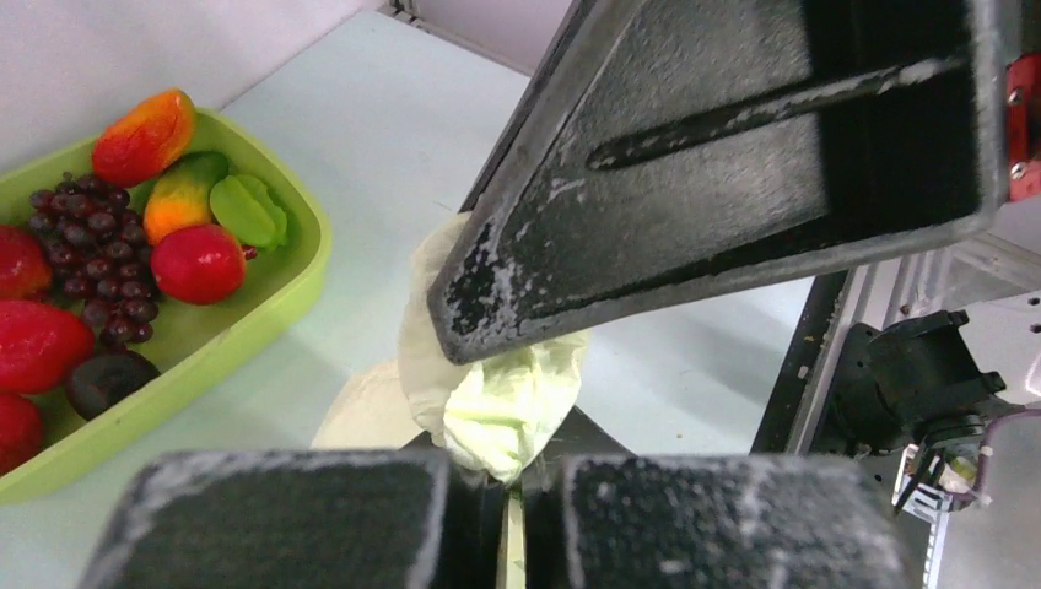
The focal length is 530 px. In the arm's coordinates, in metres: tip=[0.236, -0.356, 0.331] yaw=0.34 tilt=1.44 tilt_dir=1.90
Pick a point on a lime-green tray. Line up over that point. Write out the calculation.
Lime-green tray: pixel (219, 344)
Going straight down, the gripper lands at: (518, 362)
Offset right in the image ≈ -0.224 m
Offset up in the image ≈ 0.126 m
Image right, in the arm's axes = (cos(yaw), sin(yaw)) = (cos(0.34), sin(0.34)) = (0.943, 0.333)
Image up, in the arm's axes = (-sin(yaw), cos(yaw)) = (-0.333, 0.943)
Move = offset right × image right + offset up × image up = -0.224 × (0.943, 0.333) + 0.126 × (-0.333, 0.943) = (-0.253, 0.044) m
Target = tip + move = (0.236, -0.356) + (-0.253, 0.044) = (-0.017, -0.312) m
Distance to move = √((-0.253)² + 0.044²) = 0.257 m
Already lined up (within 0.02 m)? 0.257 ≥ 0.02, so no
